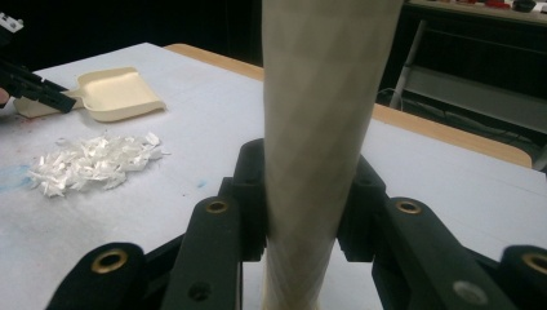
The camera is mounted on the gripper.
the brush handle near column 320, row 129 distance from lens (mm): 57
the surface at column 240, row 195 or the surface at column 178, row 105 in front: surface at column 240, row 195
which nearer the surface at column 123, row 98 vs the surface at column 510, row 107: surface at column 123, row 98
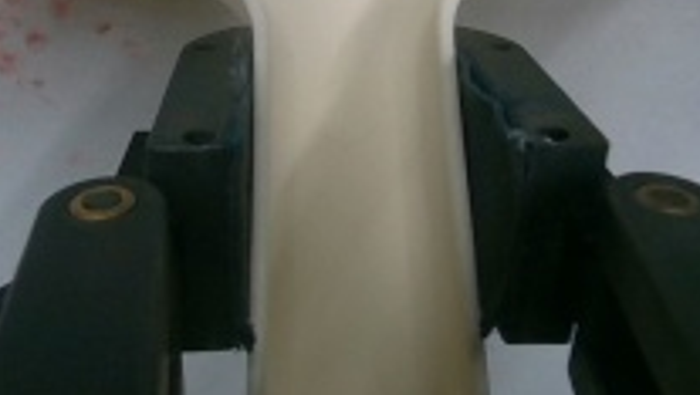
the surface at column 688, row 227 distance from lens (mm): 72
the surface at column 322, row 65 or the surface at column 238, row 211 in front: surface at column 238, row 211
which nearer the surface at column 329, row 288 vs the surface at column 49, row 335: surface at column 49, row 335
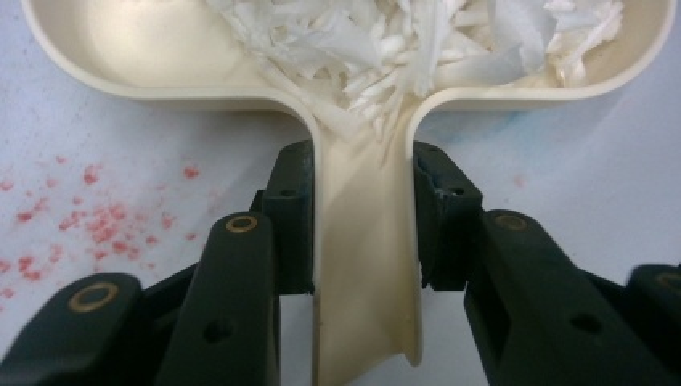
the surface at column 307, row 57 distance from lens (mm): 95
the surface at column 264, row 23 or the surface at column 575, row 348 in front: surface at column 575, row 348
